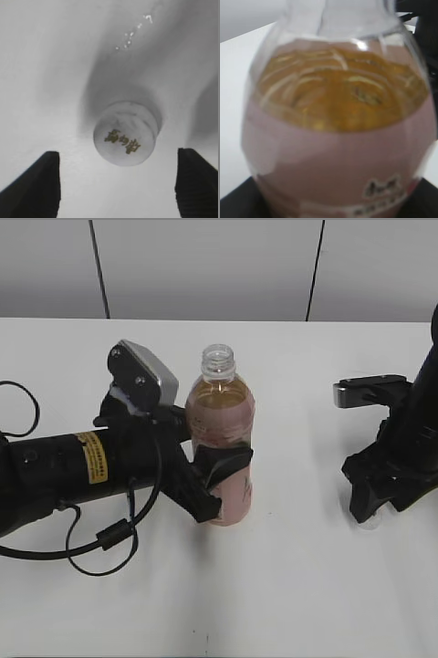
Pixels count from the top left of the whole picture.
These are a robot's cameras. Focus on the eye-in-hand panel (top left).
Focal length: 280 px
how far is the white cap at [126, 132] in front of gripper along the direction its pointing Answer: That'd be 9 mm.
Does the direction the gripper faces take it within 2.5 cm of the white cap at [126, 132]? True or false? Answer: true
